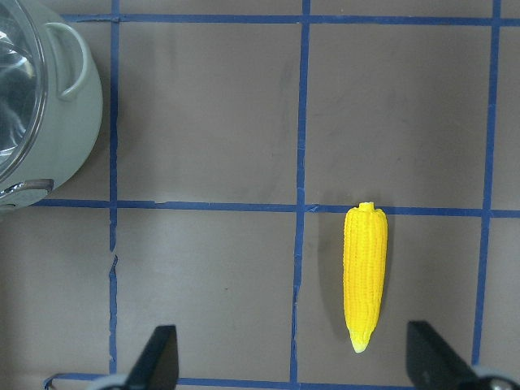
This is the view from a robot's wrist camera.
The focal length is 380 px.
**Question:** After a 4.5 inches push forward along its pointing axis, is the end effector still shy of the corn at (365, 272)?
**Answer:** Yes.

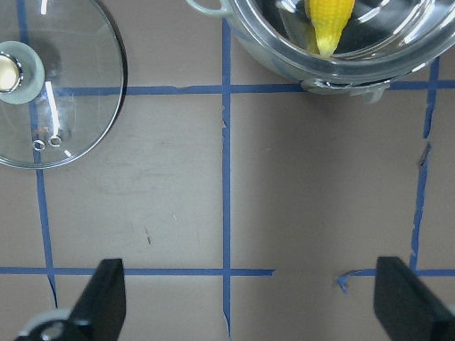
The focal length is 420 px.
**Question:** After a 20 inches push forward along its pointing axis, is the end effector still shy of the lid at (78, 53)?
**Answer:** No.

